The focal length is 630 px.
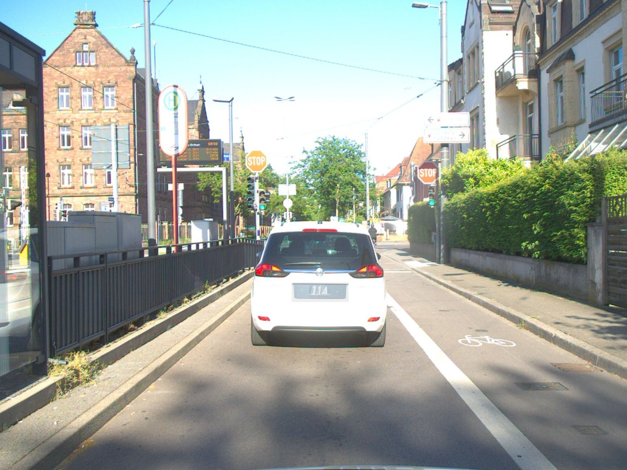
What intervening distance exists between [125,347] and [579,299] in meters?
8.52

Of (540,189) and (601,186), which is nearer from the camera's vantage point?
(601,186)

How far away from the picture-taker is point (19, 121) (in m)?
5.39

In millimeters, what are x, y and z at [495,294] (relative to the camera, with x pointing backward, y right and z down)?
(-13665, 3971, 1233)

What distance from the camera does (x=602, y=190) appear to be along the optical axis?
36.2 ft

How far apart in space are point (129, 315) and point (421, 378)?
11.6ft

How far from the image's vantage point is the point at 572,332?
8867 millimetres

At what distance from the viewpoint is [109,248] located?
745 cm

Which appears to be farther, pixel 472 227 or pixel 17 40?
pixel 472 227

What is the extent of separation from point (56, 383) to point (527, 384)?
450 cm

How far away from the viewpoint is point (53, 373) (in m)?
5.50

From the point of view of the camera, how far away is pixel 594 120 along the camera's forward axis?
22844mm

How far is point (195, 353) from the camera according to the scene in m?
7.90

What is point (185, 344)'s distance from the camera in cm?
797

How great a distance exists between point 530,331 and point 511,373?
3.15 metres

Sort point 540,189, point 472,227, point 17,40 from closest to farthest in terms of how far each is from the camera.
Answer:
point 17,40 < point 540,189 < point 472,227

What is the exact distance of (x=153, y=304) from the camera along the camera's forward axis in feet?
29.0

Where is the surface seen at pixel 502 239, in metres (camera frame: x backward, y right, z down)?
(-17.05, 5.17, 0.12)

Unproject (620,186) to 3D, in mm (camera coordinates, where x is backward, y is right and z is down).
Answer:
(-10974, 5440, -825)

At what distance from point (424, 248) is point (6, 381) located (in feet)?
90.6

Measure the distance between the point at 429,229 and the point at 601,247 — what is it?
743 inches

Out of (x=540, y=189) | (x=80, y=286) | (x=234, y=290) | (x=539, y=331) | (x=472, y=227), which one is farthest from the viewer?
(x=472, y=227)

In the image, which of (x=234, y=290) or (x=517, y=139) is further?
(x=517, y=139)
